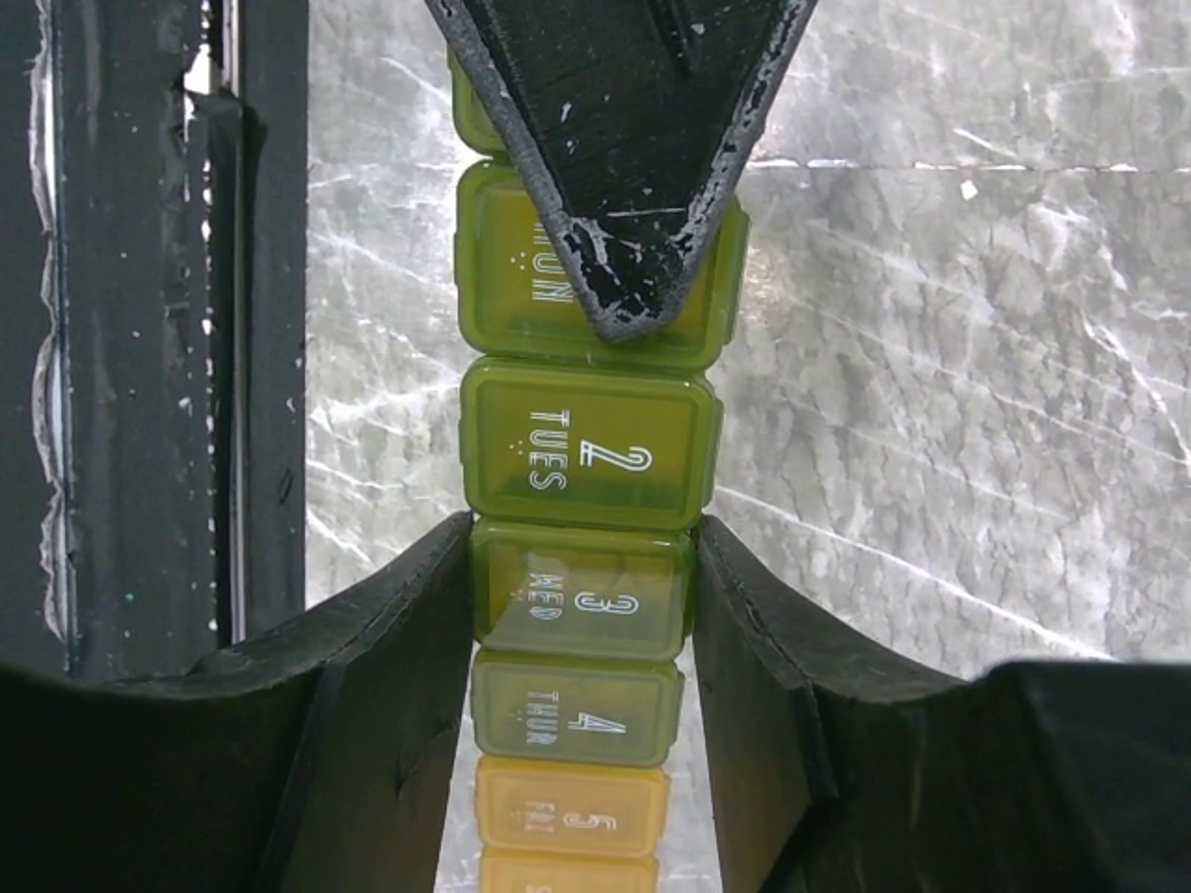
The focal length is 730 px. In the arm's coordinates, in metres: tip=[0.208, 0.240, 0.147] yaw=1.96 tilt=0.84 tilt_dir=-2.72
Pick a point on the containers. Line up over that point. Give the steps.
Containers: pixel (587, 447)
Going straight down, the gripper lands at: (583, 533)
Gap right in the picture: about 0.004 m
Gap up in the picture: about 0.018 m
Picture right, in the arm's axes = (cos(yaw), sin(yaw)) = (cos(1.96), sin(1.96)) = (-0.379, 0.925)
Picture up, in the arm's axes = (-sin(yaw), cos(yaw)) = (-0.925, -0.379)
Move = gap right * picture right + gap up * picture up = 0.004 * (-0.379, 0.925) + 0.018 * (-0.925, -0.379) = (-0.018, -0.003) m
Target = tip + move = (0.208, 0.240) + (-0.018, -0.003) = (0.190, 0.237) m
Length of the move = sqrt((-0.018)^2 + (-0.003)^2) = 0.018 m
Lined up before the move (within 0.02 m)? 0.018 < 0.02, so yes
